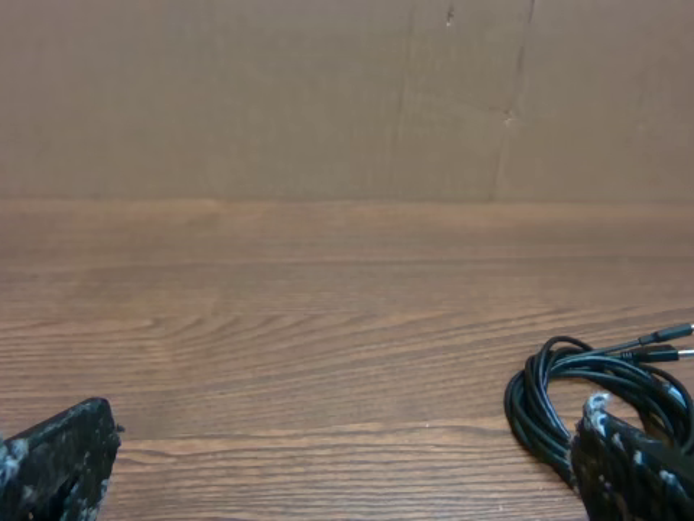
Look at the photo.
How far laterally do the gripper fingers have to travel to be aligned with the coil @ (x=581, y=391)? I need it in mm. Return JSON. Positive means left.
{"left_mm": -170}
